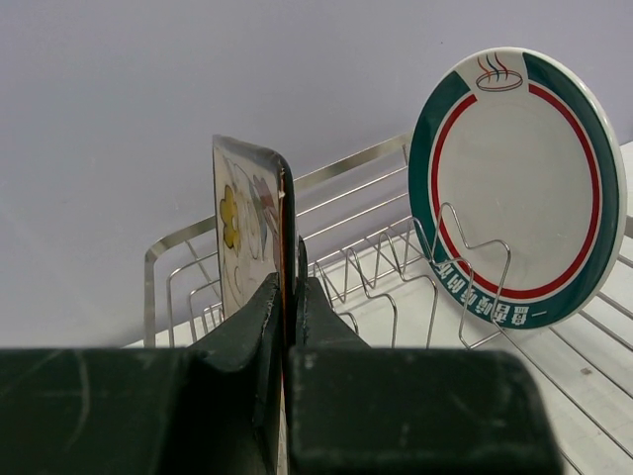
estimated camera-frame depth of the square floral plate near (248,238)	7.3 in
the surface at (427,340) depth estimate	13.0 in
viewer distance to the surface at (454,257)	13.8 in
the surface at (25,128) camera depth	11.9 in
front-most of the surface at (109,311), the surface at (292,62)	The surface at (292,62)
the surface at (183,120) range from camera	13.1 in
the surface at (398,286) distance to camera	15.3 in
